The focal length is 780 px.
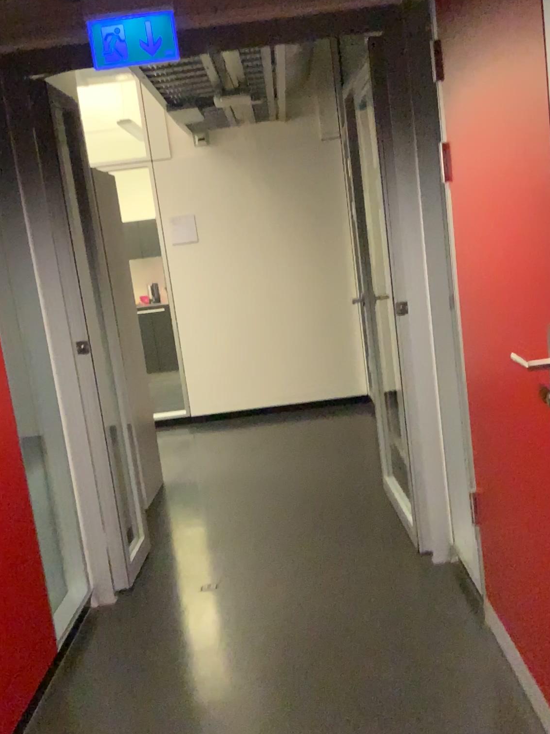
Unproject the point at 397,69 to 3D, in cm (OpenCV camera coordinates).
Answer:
(46, -111, 291)

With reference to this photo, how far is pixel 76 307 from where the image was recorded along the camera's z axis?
3232 mm

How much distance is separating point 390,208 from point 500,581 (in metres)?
1.53

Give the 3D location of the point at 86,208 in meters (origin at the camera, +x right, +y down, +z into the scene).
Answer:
(-0.83, -0.70, 3.46)

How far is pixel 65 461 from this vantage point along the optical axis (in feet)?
10.2

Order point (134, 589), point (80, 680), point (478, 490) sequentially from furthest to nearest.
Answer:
point (134, 589) > point (80, 680) > point (478, 490)

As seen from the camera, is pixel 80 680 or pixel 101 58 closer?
pixel 80 680

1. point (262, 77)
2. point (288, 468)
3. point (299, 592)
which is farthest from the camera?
point (288, 468)

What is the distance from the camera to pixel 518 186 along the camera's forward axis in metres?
1.72

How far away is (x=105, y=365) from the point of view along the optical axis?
3.58 metres

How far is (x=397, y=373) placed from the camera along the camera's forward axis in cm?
329

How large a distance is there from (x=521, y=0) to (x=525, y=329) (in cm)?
69

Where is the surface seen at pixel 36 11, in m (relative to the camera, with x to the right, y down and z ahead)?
(-0.87, -1.30, 2.88)

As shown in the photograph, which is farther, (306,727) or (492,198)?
(306,727)

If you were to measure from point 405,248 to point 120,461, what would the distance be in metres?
1.62

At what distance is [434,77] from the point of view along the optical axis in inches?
97.1

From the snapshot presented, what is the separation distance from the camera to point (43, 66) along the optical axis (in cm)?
300

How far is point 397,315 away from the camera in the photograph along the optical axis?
320 centimetres

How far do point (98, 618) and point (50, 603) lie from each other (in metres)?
0.22

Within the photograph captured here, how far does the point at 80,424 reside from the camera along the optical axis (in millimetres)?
3178

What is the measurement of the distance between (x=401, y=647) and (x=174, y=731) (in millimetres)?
788

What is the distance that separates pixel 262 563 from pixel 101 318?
4.44 ft

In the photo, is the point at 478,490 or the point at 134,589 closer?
the point at 478,490
